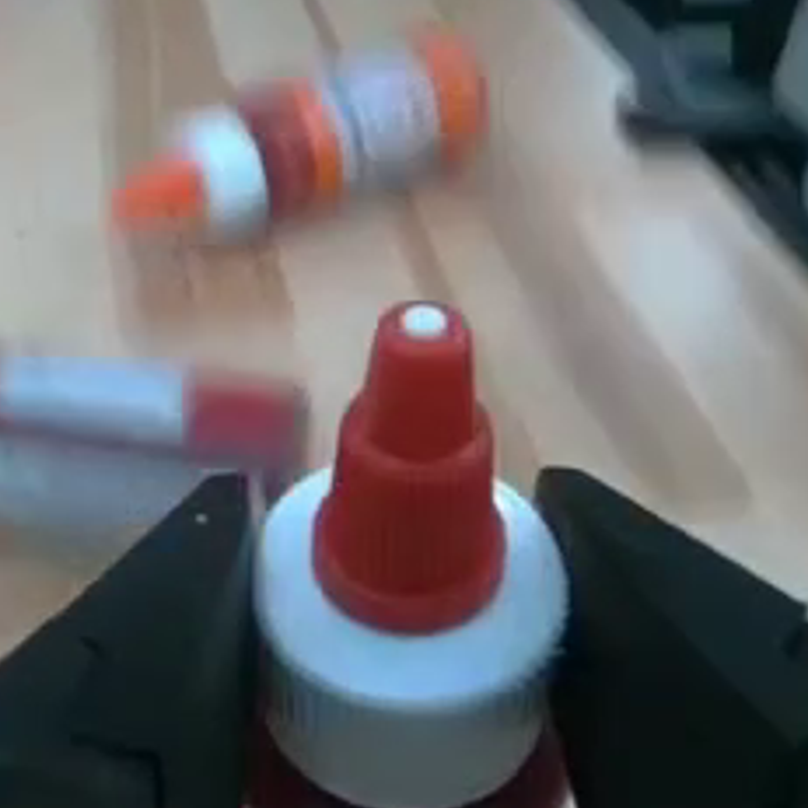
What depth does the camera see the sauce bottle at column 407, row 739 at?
9.0 centimetres
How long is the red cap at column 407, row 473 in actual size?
2.6 centimetres
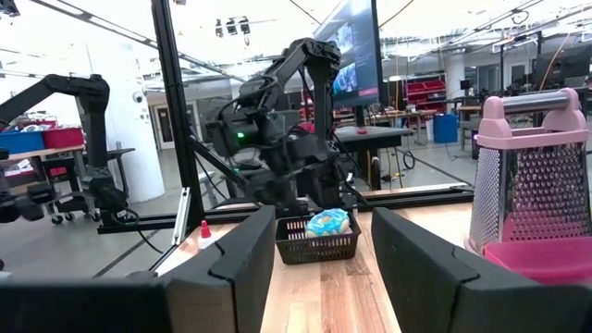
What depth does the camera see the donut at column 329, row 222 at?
54.5 centimetres
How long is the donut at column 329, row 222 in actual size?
8.2 centimetres
